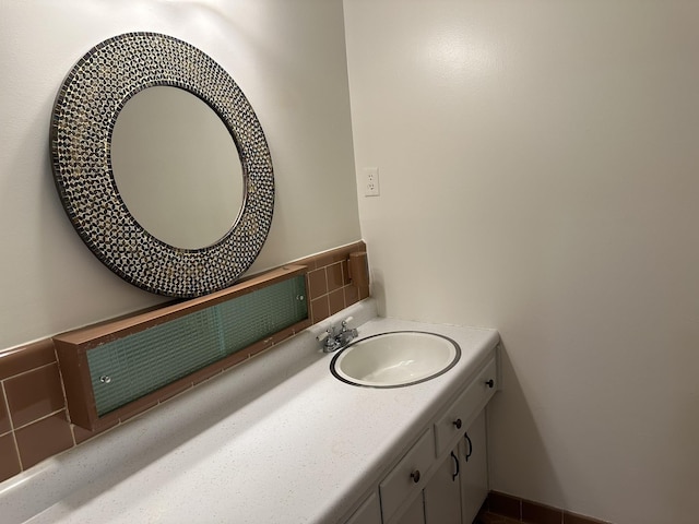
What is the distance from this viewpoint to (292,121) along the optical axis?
160 cm

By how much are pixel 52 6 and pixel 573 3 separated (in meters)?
1.40

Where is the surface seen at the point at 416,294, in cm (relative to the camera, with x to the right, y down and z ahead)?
(27, 13, 186)

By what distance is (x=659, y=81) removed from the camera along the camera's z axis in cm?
133

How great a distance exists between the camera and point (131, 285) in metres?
1.11

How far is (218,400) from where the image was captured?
1276 mm

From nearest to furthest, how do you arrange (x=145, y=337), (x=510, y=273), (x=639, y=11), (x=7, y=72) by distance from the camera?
(x=7, y=72)
(x=145, y=337)
(x=639, y=11)
(x=510, y=273)

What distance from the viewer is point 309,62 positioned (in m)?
1.67

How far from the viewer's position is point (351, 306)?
1874 millimetres

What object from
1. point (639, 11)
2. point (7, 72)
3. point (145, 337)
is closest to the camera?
point (7, 72)

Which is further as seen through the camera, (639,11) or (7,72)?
(639,11)

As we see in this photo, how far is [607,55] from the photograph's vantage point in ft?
4.53

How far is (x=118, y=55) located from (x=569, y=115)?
129 cm

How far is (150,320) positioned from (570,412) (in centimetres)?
141

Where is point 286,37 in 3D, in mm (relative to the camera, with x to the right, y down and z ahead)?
(-214, -766, 1574)

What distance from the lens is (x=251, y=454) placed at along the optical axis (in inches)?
42.2

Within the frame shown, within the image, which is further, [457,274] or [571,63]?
[457,274]

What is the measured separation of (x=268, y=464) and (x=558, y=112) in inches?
52.7

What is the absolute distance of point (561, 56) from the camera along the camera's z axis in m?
1.45

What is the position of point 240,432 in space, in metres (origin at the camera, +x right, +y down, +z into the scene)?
(-0.28, 0.43, 1.17)

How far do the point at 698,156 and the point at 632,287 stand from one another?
418 millimetres

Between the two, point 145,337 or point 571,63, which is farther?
point 571,63

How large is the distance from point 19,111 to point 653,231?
1660mm
